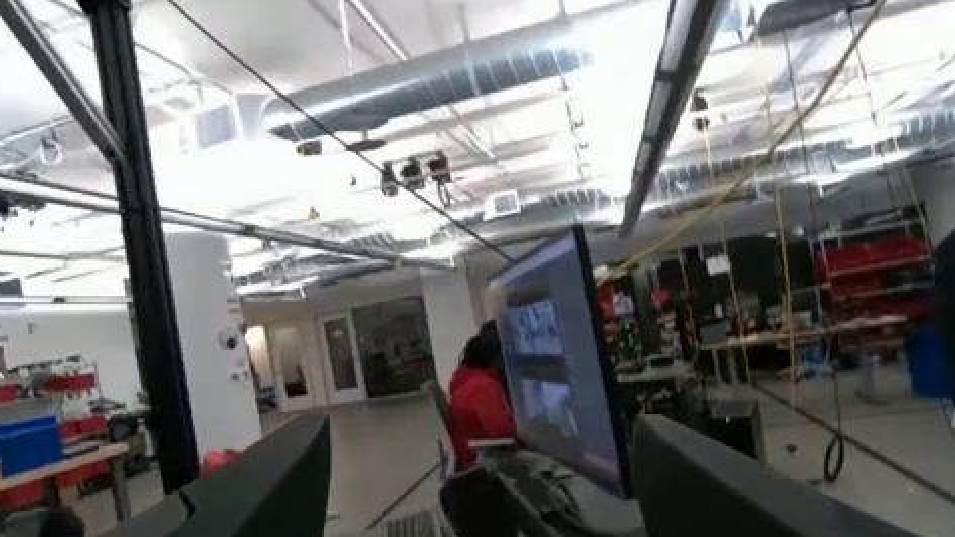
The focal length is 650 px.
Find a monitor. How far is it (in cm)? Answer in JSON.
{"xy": [561, 383], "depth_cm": 119.8}
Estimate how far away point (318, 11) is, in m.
3.342
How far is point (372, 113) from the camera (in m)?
3.703
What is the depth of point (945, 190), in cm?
510.4
